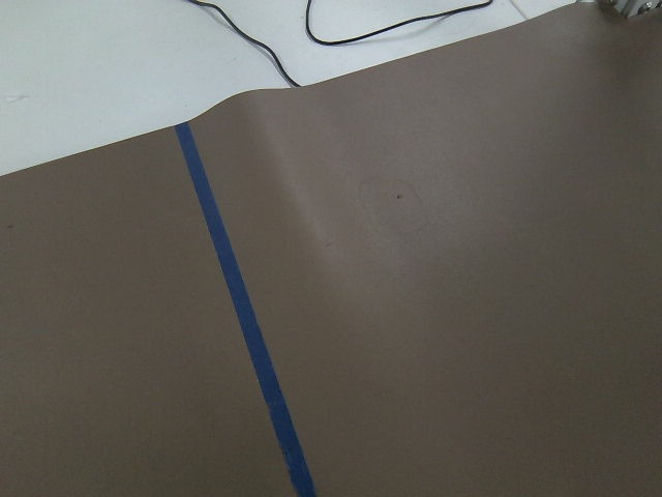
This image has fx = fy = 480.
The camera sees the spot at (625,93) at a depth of 366 millimetres.
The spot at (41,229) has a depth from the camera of 310 millimetres.
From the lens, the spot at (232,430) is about 255 millimetres away.
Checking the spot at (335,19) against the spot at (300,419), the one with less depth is the spot at (300,419).
